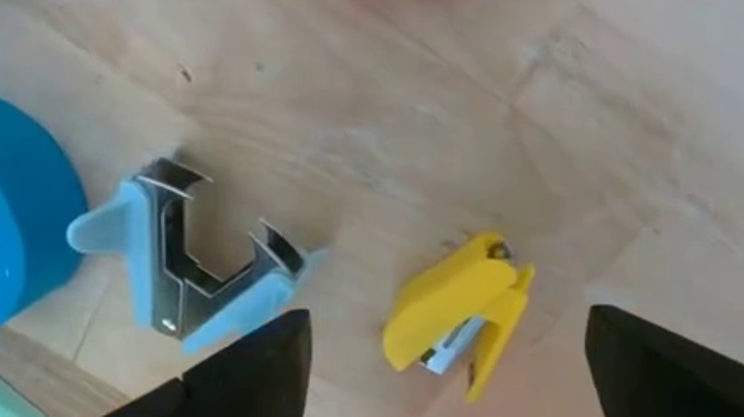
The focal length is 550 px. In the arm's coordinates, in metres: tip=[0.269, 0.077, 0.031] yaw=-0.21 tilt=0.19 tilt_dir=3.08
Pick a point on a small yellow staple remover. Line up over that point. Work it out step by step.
Small yellow staple remover: at (457, 315)
Where the gripper would land: (457, 272)
Gap right in the picture ≈ 0.000 m
Gap up in the picture ≈ -0.011 m
Picture right, in the arm's axes = (cos(yaw), sin(yaw)) = (cos(-0.21), sin(-0.21)) = (0.978, -0.208)
Picture up, in the arm's axes = (-sin(yaw), cos(yaw)) = (0.208, 0.978)
Move = gap right × picture right + gap up × picture up = 0.000 × (0.978, -0.208) + (-0.011) × (0.208, 0.978) = (-0.002, -0.011) m
New position = tip + move = (0.269, 0.077) + (-0.002, -0.011) = (0.267, 0.066) m
Distance to move = √((-0.002)² + (-0.011)²) = 0.011 m
Already lined up (within 0.02 m)? 0.011 < 0.02, so yes
